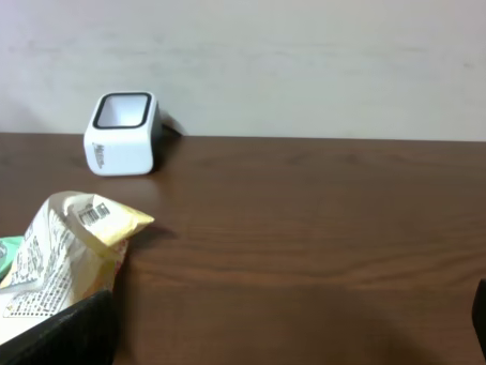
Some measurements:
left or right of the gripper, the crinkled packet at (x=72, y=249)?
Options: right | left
left

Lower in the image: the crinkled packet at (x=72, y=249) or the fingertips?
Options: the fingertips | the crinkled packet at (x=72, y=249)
the fingertips

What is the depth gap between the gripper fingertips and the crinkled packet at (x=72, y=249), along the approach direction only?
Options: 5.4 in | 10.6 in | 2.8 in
5.4 in

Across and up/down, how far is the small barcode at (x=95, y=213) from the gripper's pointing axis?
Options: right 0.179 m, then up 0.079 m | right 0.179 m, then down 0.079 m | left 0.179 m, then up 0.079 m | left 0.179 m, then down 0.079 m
left 0.179 m, then down 0.079 m

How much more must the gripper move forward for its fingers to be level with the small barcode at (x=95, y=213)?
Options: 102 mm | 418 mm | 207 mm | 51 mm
207 mm

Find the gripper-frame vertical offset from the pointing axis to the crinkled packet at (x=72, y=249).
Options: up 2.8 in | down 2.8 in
down 2.8 in

